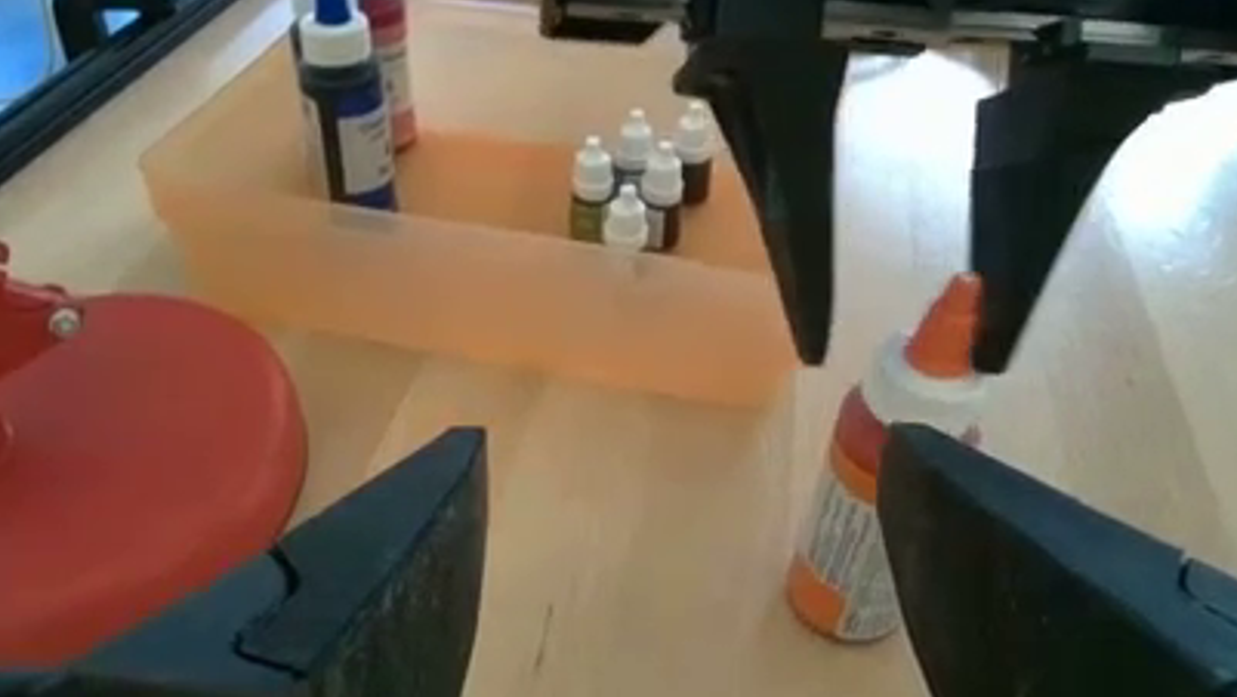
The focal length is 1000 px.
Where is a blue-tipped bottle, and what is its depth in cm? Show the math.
Location: (347, 112)
Endpoints: (304, 90), (380, 82)
Size in the image = sqrt((380 - 304)^2 + (90 - 82)^2) = 76 px
Actual size: about 3.1 cm
Distance = focal length * actual size / size in the image = 1000 * 3.1 / 76 = 40.8 cm
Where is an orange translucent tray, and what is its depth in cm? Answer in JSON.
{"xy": [455, 279], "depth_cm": 35.2}
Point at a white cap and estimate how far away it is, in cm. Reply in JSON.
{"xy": [633, 220], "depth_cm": 39.5}
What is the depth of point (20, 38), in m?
2.710
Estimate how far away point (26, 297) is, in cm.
28.6
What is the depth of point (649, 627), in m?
0.289
